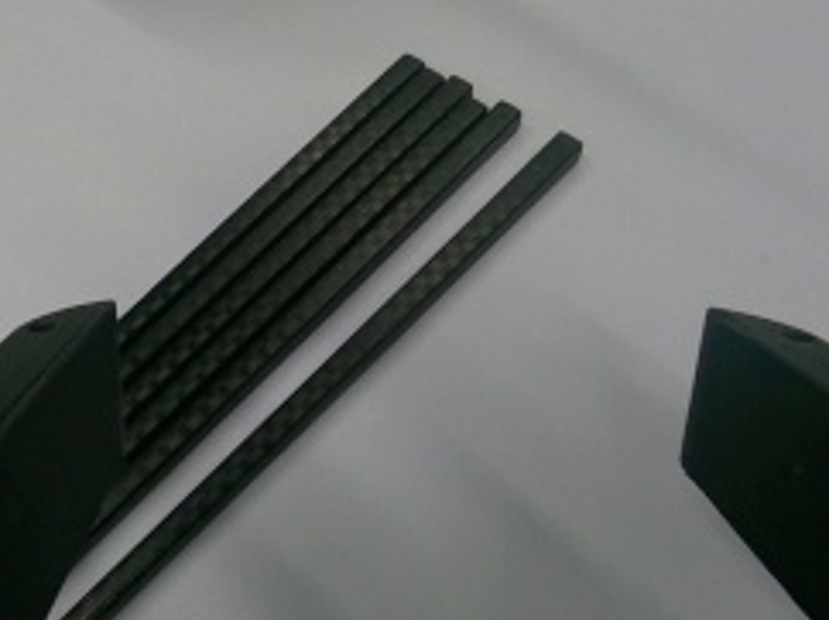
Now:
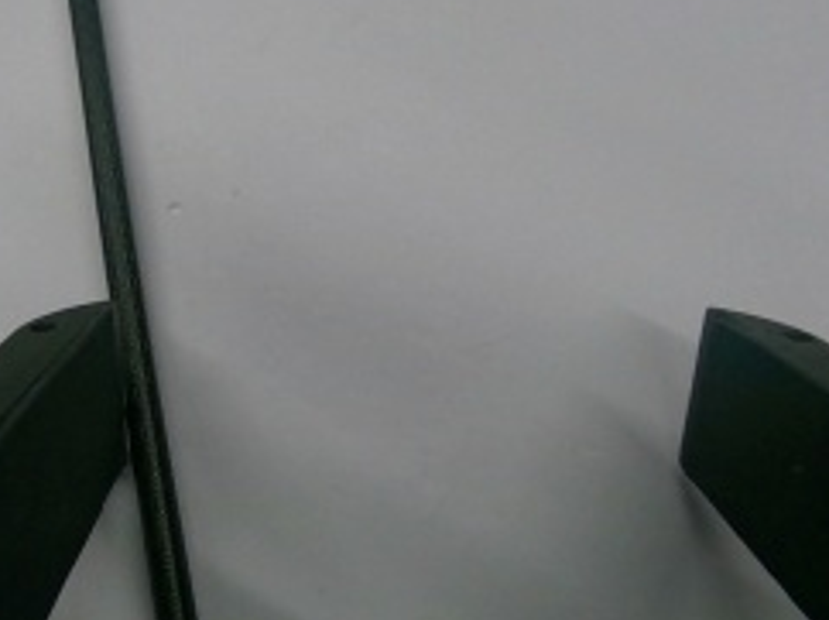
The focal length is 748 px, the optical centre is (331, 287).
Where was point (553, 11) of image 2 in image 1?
out of view
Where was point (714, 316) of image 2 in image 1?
on the gripper
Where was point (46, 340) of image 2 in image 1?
on the gripper
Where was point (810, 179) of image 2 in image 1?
out of view
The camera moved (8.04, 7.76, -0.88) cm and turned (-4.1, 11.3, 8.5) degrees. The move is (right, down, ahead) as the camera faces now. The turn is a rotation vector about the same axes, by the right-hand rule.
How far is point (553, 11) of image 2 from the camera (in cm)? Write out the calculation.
Same point in image 1: out of view, so can't triangulate
Estimated depth ≈ 14.7 cm
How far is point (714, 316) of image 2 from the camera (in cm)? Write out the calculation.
Same point in image 1: it moves with the camera, so can't triangulate
Estimated depth ≈ 8.6 cm
